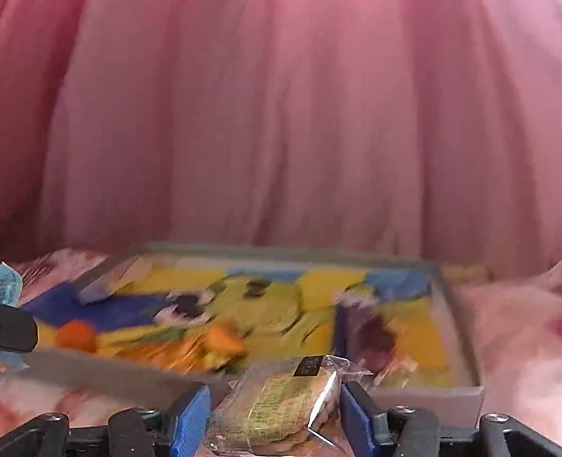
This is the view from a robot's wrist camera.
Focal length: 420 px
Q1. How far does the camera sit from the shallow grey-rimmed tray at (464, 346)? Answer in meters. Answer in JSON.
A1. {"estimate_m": 0.280}

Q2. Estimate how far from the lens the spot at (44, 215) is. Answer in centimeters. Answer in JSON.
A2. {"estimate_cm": 63.7}

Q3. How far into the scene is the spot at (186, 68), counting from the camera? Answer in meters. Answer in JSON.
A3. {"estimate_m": 0.621}

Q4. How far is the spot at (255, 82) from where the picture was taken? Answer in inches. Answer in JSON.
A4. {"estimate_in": 23.9}

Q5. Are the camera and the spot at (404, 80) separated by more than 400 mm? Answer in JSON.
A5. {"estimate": true}

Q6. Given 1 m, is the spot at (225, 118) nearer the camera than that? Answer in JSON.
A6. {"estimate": true}

